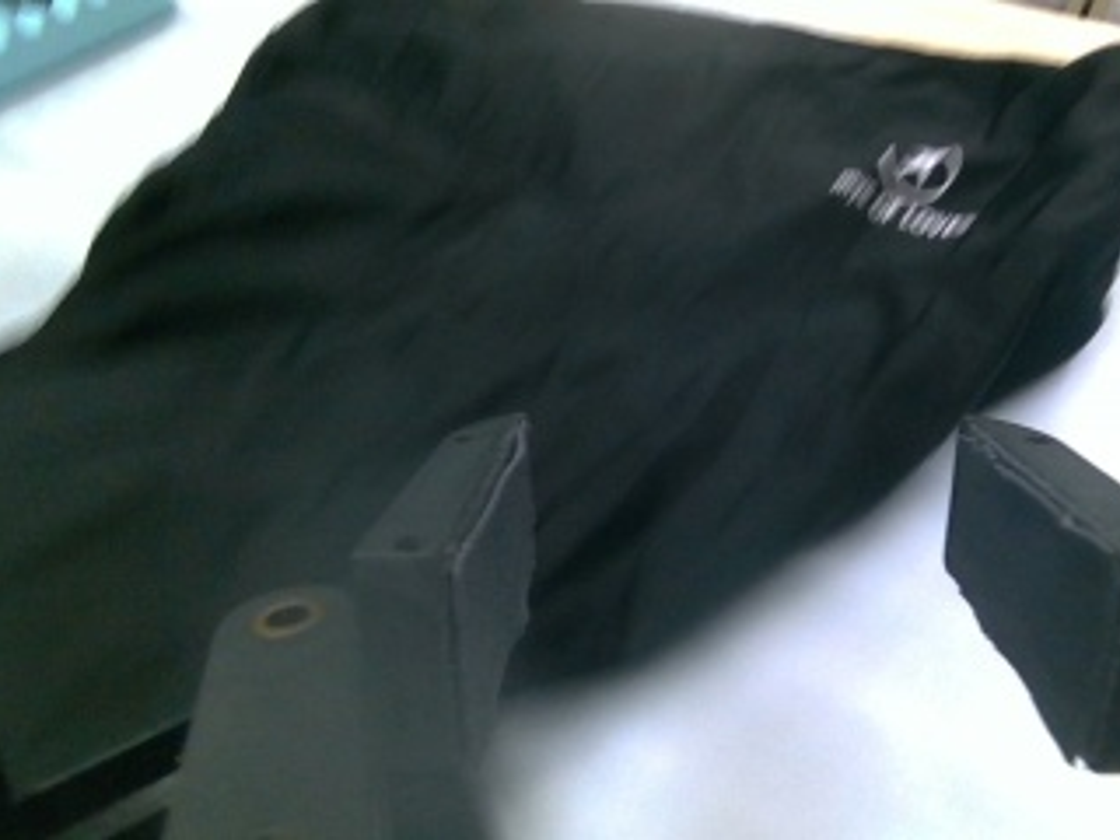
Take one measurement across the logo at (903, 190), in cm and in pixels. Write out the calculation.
True size ≈ 3.5 cm
Opposite edges: (831, 190), (946, 190)
Size in pixels = 946 - 831 = 115 px
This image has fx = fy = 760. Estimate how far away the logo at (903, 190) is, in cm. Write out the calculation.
Depth = focal length * true size / size in pixels = 760 * 3.5 / 115 = 23.1 cm
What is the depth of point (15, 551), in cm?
16.1
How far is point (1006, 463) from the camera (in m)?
0.087
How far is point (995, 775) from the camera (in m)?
0.145
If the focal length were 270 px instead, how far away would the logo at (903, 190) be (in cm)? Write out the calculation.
Depth = focal length * true size / size in pixels = 270 * 3.5 / 115 = 8.2 cm
